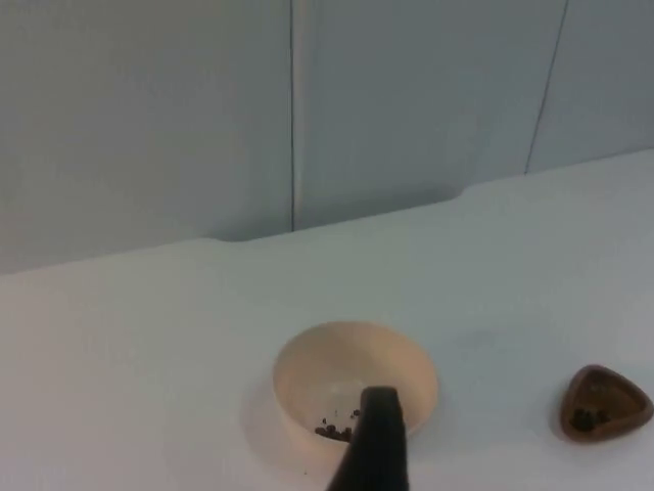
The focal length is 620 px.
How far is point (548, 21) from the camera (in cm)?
84.8
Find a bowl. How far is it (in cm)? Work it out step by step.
Location: (332, 360)
Opposite edges: (275, 396), (433, 366)
Size in pixels = √((433 - 275)² + (396 - 366)²) = 161 px
True size ≈ 14.3 cm
Depth = focal length × true size / size in pixels = 620 × 14.3 / 161 = 55.1 cm
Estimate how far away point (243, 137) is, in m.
0.77
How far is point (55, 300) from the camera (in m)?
0.72
